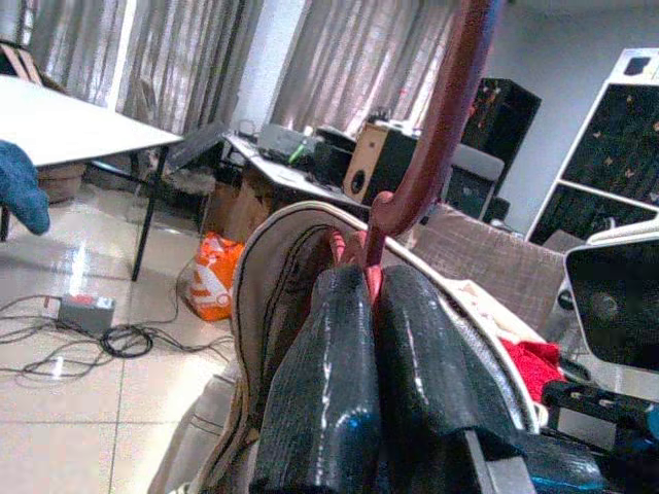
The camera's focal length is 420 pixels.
What depth would a depth sensor at the camera report for the spot at pixel column 12, row 380?
(A) 245.1 cm (B) 24.1 cm (C) 113.1 cm (D) 52.2 cm
C
What distance separates the spot at pixel column 610, row 347 from the camera?
(A) 16.9 cm (B) 24.4 cm (C) 11.7 cm
A
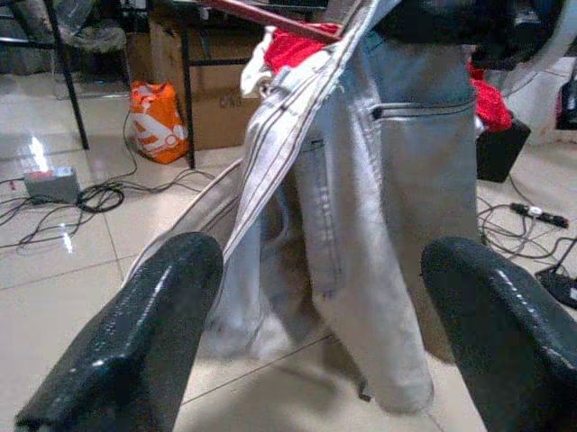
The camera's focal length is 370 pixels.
What depth would a depth sensor at the camera report for the spot at pixel column 126, row 322?
(A) 6.2 cm (B) 2.8 cm
A
What distance separates the spot at pixel column 105, row 232 from the camera?
(A) 124.7 cm (B) 87.1 cm
A
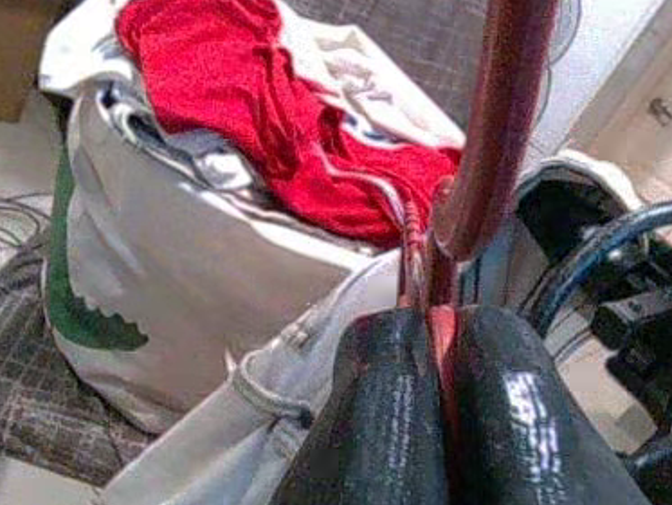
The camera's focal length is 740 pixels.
What depth would a depth sensor at the camera report for the spot at pixel column 498, row 415?
(A) 11.4 cm (B) 6.9 cm
B
What distance separates the spot at pixel column 62, row 190 from the camera?
(A) 63.3 cm (B) 114.8 cm
A
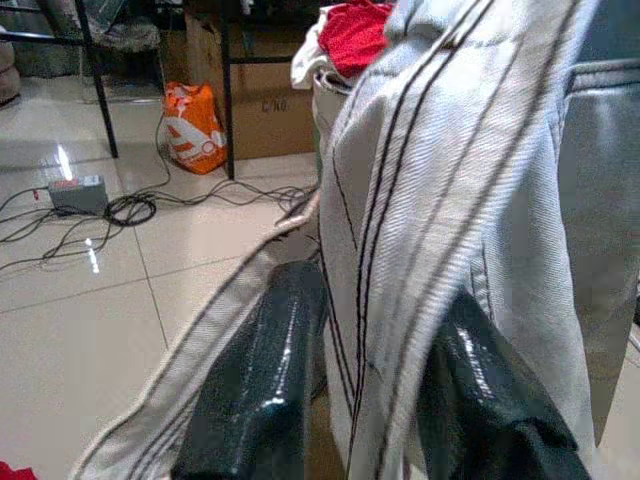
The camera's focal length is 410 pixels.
What depth would a depth sensor at the camera report for the spot at pixel column 442, row 257?
(A) 6.6 cm (B) 10.9 cm (C) 29.9 cm (D) 18.1 cm
A
What distance separates the spot at pixel column 405, row 306 from the camera?
(A) 10.5 cm (B) 7.0 cm (C) 3.1 cm (D) 4.6 cm
B
